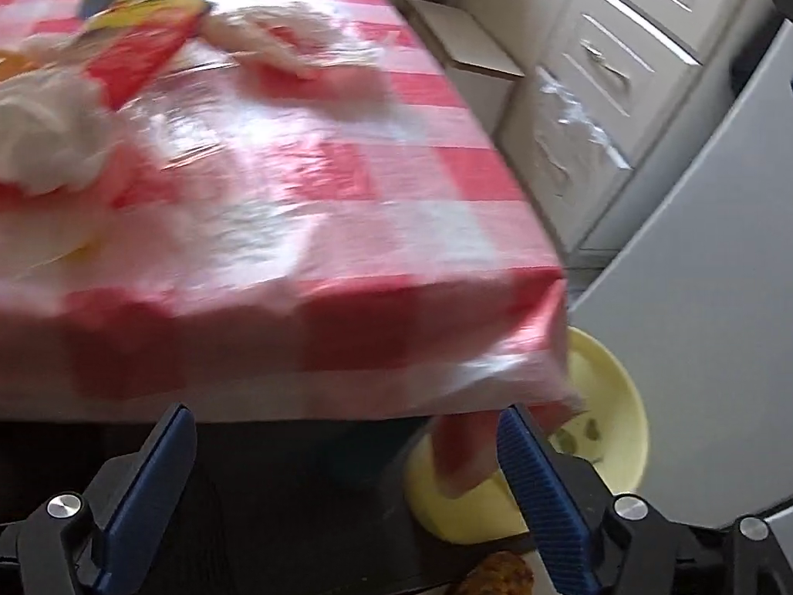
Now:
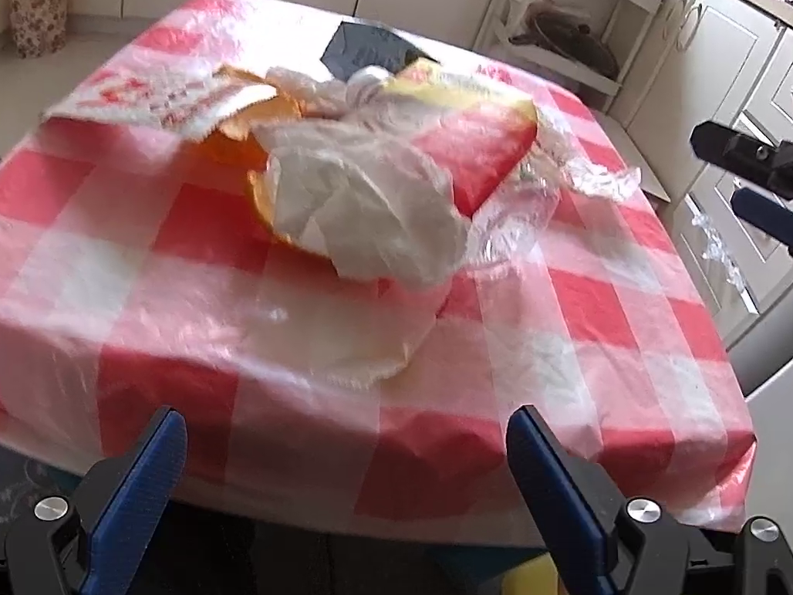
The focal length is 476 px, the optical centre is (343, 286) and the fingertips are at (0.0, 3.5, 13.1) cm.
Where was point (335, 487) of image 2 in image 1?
[55, 375]
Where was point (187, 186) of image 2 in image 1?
out of view
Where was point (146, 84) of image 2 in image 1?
out of view
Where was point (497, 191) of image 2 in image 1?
[159, 82]
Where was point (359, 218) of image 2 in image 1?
[32, 143]
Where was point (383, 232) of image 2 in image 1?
[49, 148]
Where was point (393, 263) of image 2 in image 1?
[58, 171]
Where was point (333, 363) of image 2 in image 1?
[33, 266]
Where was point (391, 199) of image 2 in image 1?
[57, 119]
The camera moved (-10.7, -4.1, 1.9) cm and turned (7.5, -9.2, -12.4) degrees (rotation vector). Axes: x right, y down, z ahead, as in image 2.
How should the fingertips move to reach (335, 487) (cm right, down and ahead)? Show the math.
Same point in image 1: (55, 375)
Lens distortion: too large to triangulate
Estimated depth: about 17.7 cm
Right of the camera: about -0.3 cm
Down from the camera: about 8.0 cm
From the fingertips = (right, down, depth) - fingertips = (-0.3, 8.0, 17.7) - (0.0, 3.5, 13.1) = (-0.3, 4.5, 4.6) cm
Would the fingertips close on that exact spot? no
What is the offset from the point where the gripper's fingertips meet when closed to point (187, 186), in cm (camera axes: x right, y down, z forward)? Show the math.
Same point in image 1: out of view, so can't triangulate
Estimated depth: about 24.0 cm
Right of the camera: about -8.4 cm
Down from the camera: about -5.3 cm
From the fingertips = (right, down, depth) - fingertips = (-8.4, -5.3, 24.0) - (0.0, 3.5, 13.1) = (-8.4, -8.8, 10.9) cm
Would the fingertips close on that exact spot? no
